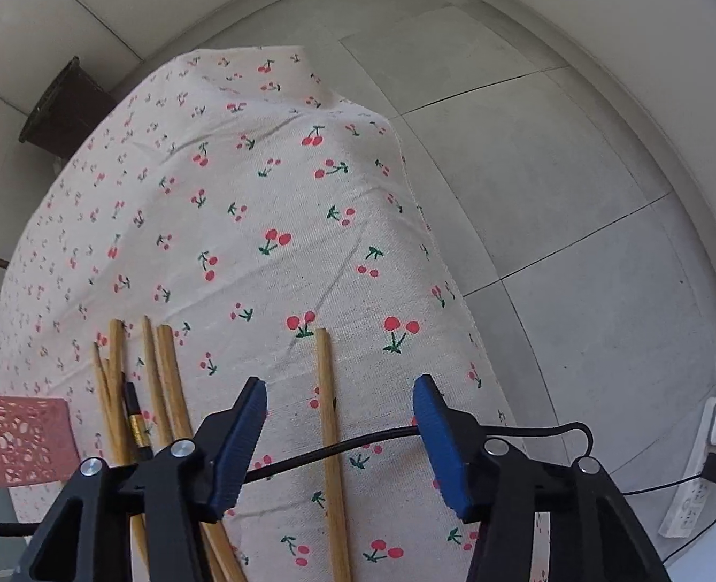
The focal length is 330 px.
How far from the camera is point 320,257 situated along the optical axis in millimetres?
149

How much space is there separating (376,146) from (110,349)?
212 mm

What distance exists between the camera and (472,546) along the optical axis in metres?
0.10

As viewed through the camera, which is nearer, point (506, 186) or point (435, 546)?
point (435, 546)

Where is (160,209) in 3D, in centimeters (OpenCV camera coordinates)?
(-12.6, -5.3, 18.0)

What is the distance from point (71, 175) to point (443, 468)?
0.42 metres

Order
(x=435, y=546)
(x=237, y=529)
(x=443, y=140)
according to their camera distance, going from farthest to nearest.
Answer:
(x=443, y=140)
(x=237, y=529)
(x=435, y=546)

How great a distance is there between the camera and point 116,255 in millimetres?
180

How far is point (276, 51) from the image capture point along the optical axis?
24.6 cm

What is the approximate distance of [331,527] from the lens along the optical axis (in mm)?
115

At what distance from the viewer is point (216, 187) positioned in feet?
0.58

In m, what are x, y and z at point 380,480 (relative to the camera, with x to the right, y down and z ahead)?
(0.010, 0.077, 0.119)

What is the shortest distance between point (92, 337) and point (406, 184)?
0.800ft

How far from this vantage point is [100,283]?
181 mm

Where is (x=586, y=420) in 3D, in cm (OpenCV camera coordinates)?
(28.8, 15.6, 31.4)

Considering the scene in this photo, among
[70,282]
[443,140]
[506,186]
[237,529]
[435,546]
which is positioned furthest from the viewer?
[443,140]

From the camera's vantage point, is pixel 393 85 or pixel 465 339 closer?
pixel 465 339

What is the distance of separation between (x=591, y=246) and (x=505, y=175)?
154 millimetres

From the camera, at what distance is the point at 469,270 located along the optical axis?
39.4 cm

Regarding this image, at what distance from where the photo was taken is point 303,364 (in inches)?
5.49

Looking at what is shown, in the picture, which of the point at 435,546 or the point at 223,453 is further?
the point at 435,546

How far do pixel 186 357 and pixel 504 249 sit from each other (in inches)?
14.70

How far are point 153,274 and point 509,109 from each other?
529 mm
